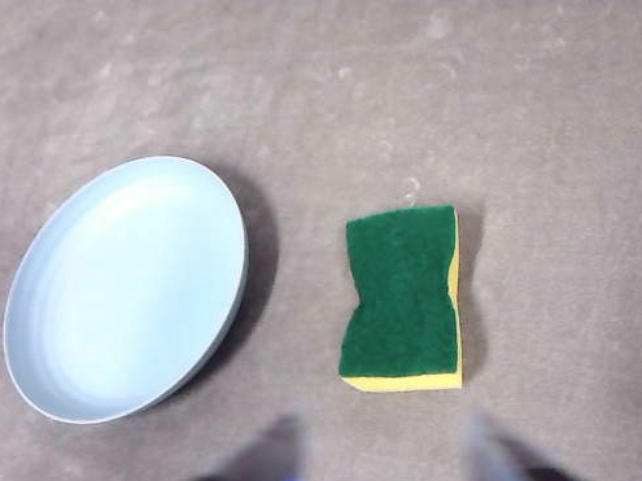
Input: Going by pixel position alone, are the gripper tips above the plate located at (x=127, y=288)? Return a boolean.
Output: false
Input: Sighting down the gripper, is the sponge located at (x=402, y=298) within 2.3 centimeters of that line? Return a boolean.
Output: false
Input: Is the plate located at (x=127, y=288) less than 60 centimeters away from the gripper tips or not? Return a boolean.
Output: true
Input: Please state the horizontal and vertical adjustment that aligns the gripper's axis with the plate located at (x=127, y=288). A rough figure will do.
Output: 19 centimeters left and 7 centimeters down
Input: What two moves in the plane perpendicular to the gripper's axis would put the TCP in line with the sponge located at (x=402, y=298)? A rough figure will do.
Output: 1 centimeter right; 4 centimeters down
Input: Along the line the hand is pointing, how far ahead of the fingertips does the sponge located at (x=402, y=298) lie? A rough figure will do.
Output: 19 centimeters
